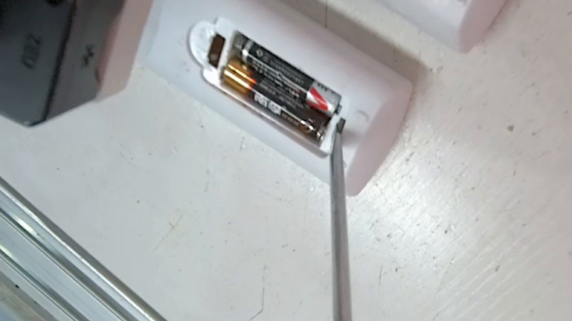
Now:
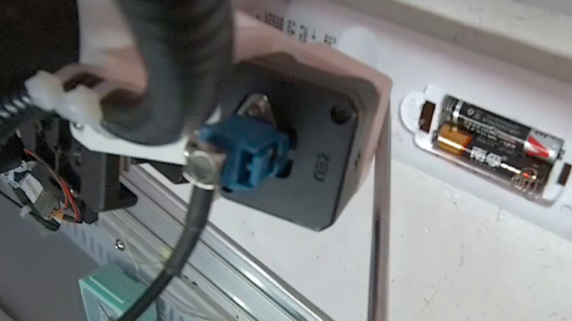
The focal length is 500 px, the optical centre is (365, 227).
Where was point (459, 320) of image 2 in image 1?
[201, 247]
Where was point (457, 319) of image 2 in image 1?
[200, 246]
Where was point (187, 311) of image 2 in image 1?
out of view
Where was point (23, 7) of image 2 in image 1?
out of view
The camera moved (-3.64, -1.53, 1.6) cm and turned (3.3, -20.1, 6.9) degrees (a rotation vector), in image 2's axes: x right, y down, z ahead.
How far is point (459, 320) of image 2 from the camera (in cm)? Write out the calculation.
Same point in image 1: (201, 247)
Lens distortion: small
Corrected for the turn = (201, 247) rotated by (-3.3, 20.1, -6.9) degrees = (386, 283)
Parallax in x = 386 - 459 = -73 px
Pixels from centre = 386 - 365 = 21 px
Depth = (focal length · move right - pixels from centre · move ahead) / parallax = (500 · (-3.64) - 21 · 1.6) / (-73) = (-1820 - 33.6) / (-73) = -1853.6 / (-73) = 25.4 cm
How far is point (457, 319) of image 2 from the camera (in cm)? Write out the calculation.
Same point in image 1: (200, 246)
Lens distortion: small
Corrected for the turn = (200, 246) rotated by (-3.3, 20.1, -6.9) degrees = (385, 282)
Parallax in x = 385 - 457 = -72 px
Pixels from centre = 385 - 365 = 20 px
Depth = (focal length · move right - pixels from centre · move ahead) / parallax = (500 · (-3.64) - 20 · 1.6) / (-72) = (-1820 - 32) / (-72) = -1852 / (-72) = 25.7 cm
